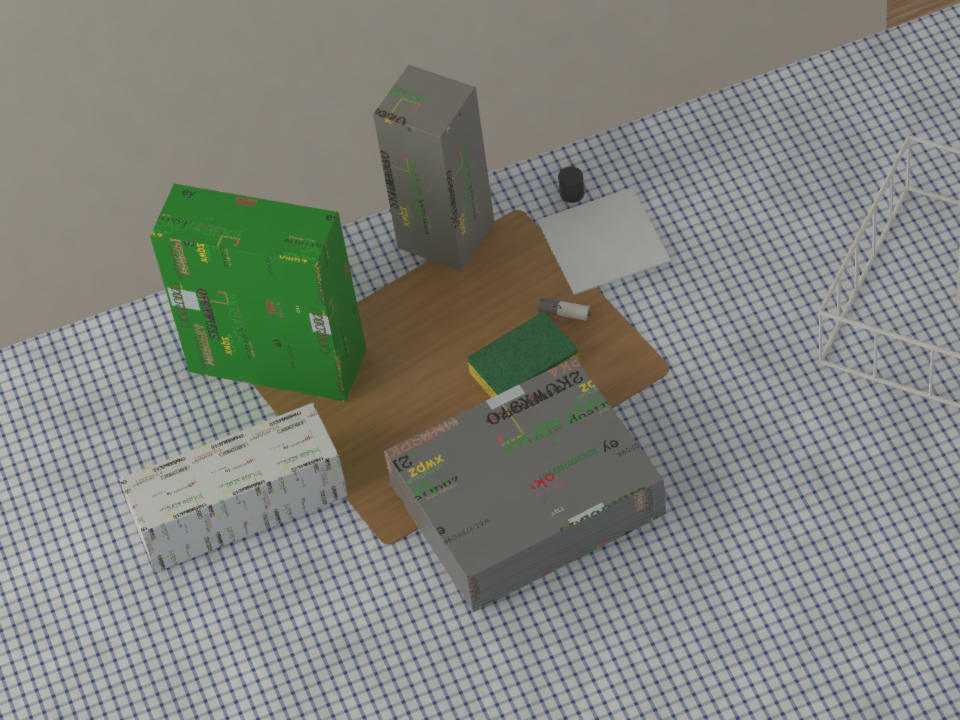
From the viewpoint of this photo, the cylinder near x=571, y=184 is 2.93 m away.
The camera sees the box near x=234, y=487 at a depth of 2.70 m.
The range offset of the point at x=556, y=144 beyond the point at x=540, y=570 is 0.87 m.
The camera sees the battery near x=564, y=309 at a depth of 2.86 m.
Relative to the camera, the point at x=278, y=372 sits at a depth of 2.82 m.
The camera is separated from the point at x=481, y=482 by 2.69 m.
